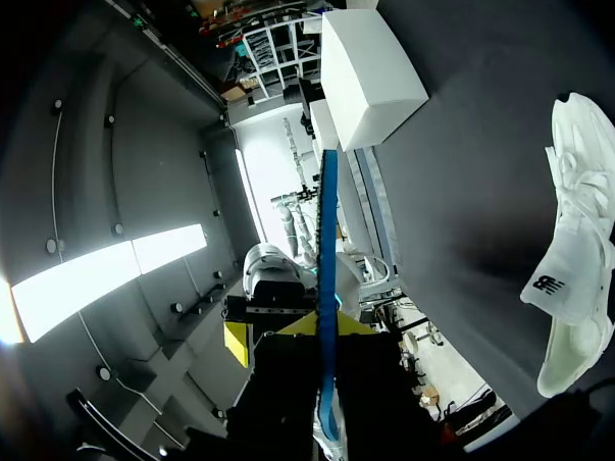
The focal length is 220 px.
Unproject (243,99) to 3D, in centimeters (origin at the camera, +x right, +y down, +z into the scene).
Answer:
(-160.3, -310.5, 426.4)

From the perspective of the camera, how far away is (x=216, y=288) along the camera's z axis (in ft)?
12.122

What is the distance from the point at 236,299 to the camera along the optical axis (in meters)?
0.226

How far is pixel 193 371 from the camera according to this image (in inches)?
90.18

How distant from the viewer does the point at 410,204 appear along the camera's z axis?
613 mm

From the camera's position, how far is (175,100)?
2.893 m

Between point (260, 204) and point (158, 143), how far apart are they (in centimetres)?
267.8

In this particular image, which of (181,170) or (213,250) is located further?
(213,250)

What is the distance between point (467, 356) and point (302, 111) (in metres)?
5.068

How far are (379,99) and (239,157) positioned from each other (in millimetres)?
4844

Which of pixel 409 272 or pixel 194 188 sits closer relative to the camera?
pixel 409 272

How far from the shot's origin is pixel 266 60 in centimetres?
276.7

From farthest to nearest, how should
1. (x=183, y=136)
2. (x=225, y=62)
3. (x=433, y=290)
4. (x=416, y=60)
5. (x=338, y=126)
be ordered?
(x=183, y=136)
(x=225, y=62)
(x=338, y=126)
(x=433, y=290)
(x=416, y=60)

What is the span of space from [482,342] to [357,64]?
66.2 cm

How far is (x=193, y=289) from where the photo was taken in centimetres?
306.7

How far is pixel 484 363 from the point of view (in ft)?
0.985

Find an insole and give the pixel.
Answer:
(326, 227)

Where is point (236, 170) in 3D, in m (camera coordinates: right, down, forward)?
(-1.678, -1.379, 4.665)
